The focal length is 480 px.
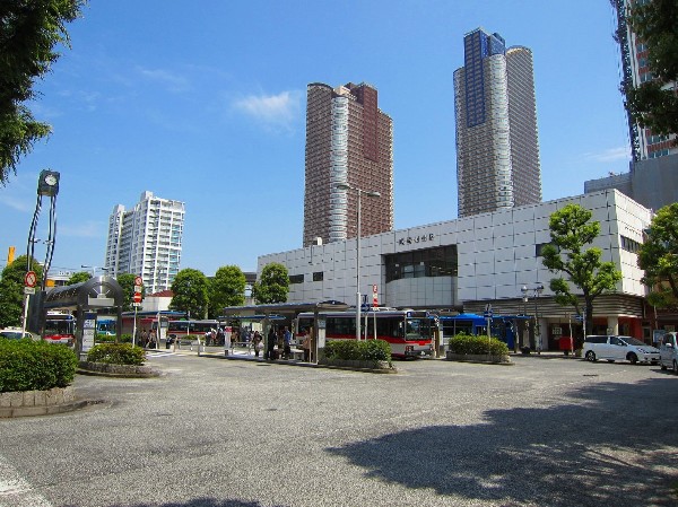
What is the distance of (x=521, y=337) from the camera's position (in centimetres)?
4416

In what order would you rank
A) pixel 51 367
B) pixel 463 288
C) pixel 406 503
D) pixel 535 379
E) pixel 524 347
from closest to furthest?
pixel 406 503 < pixel 51 367 < pixel 535 379 < pixel 524 347 < pixel 463 288

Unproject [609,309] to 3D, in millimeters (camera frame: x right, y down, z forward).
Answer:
(21865, 4565, 38875)

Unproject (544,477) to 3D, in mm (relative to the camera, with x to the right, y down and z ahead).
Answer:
(2333, 2545, 5473)

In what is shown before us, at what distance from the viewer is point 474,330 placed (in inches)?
1478

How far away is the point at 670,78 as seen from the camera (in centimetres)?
630

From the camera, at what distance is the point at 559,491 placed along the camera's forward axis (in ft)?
16.3

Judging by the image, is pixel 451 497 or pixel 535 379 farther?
pixel 535 379

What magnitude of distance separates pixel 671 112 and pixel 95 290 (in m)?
19.1

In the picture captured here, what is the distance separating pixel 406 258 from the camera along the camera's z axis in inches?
2170

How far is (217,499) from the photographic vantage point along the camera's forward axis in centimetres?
457

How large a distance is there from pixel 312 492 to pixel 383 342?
15022 mm

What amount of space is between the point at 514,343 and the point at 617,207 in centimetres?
1399

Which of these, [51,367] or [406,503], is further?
[51,367]

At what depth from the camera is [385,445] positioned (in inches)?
269

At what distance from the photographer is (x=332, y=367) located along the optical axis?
2098cm

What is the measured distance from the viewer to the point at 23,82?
6.47 m

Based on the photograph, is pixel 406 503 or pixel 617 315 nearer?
pixel 406 503

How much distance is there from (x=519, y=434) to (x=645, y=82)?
5.51 m

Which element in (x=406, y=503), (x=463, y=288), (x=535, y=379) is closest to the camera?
(x=406, y=503)

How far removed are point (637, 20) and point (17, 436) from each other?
35.0 ft

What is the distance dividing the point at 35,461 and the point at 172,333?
48.6 metres

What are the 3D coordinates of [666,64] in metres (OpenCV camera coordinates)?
(4.14, -2.39, 6.09)
